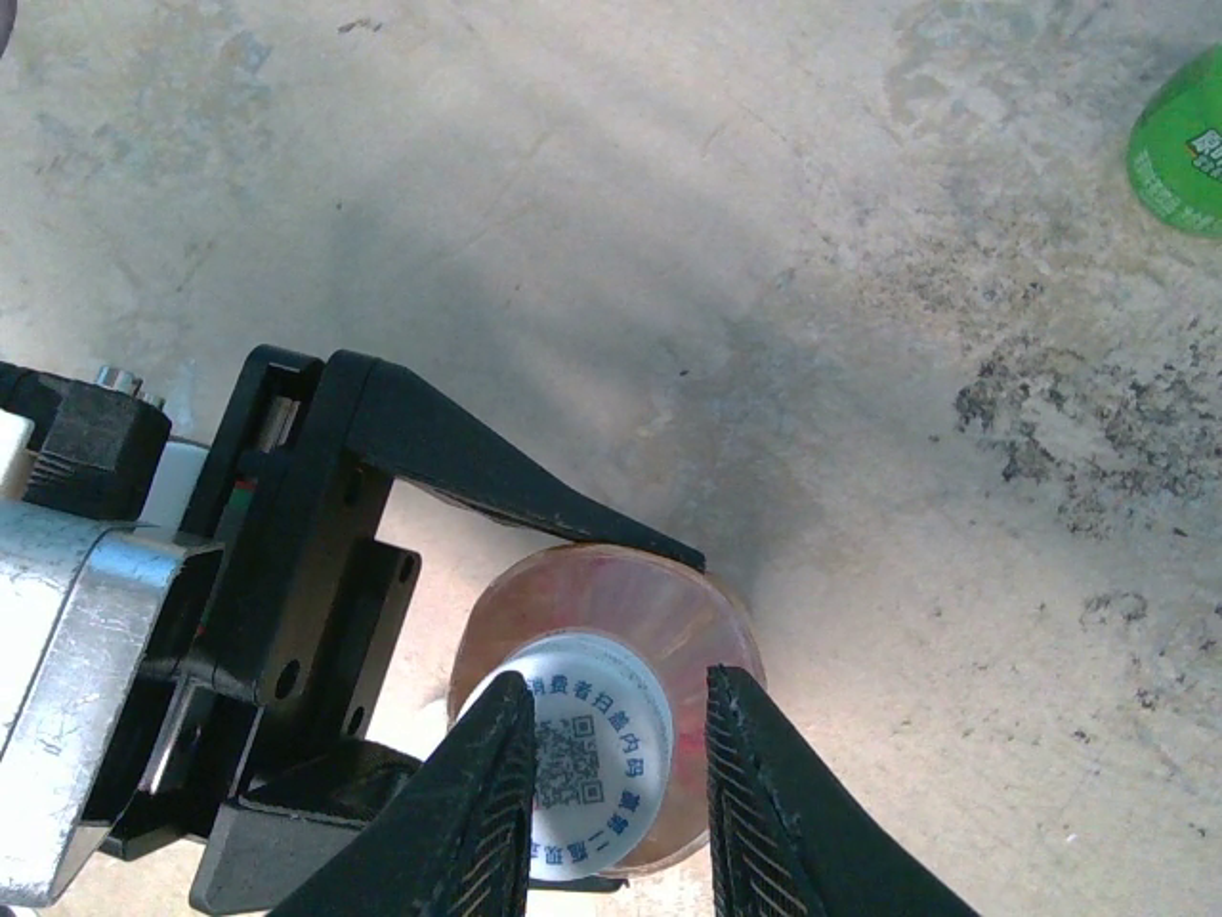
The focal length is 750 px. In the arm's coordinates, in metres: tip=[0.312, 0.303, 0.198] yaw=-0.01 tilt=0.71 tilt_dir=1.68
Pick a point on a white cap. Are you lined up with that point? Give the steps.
White cap: pixel (604, 725)
Going straight down, the gripper lands at: (630, 701)
Gap right in the image: about -0.004 m
Gap up in the image: about -0.003 m
Image right, in the arm's axes = (cos(yaw), sin(yaw)) = (cos(-0.01), sin(-0.01)) = (1.000, -0.010)
Image up, in the arm's axes = (-sin(yaw), cos(yaw)) = (0.010, 1.000)
Move = gap right * image right + gap up * image up = -0.004 * (1.000, -0.010) + (-0.003) * (0.010, 1.000) = (-0.004, -0.003) m
New position = tip + move = (0.312, 0.303) + (-0.004, -0.003) = (0.308, 0.300) m
Distance to move = sqrt((-0.004)^2 + (-0.003)^2) = 0.005 m
Lined up (within 0.02 m)? 0.005 < 0.02, so yes
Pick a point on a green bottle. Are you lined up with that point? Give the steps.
Green bottle: pixel (1177, 134)
Going straight down, the gripper lands at: (630, 701)
Gap right in the image: about 0.183 m
Gap up in the image: about 0.181 m
Image right, in the arm's axes = (cos(yaw), sin(yaw)) = (cos(-0.01), sin(-0.01)) = (1.000, -0.010)
Image up, in the arm's axes = (-sin(yaw), cos(yaw)) = (0.010, 1.000)
Move = gap right * image right + gap up * image up = 0.183 * (1.000, -0.010) + 0.181 * (0.010, 1.000) = (0.185, 0.179) m
New position = tip + move = (0.312, 0.303) + (0.185, 0.179) = (0.497, 0.482) m
Distance to move = sqrt(0.185^2 + 0.179^2) = 0.257 m
Lined up (within 0.02 m)? 0.257 >= 0.02, so no
